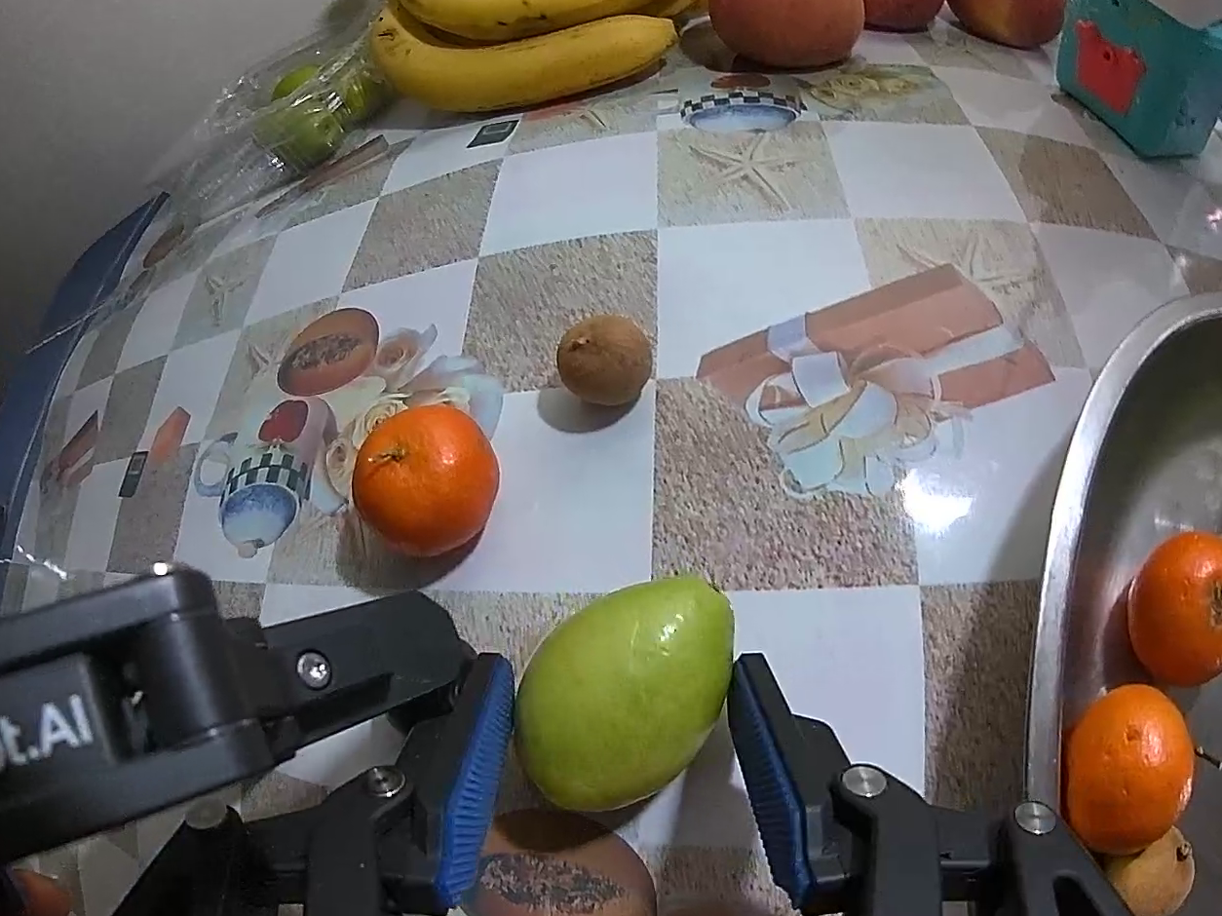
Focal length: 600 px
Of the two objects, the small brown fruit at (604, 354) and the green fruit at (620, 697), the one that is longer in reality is the green fruit.
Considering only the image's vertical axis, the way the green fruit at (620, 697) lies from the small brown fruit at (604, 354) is down.
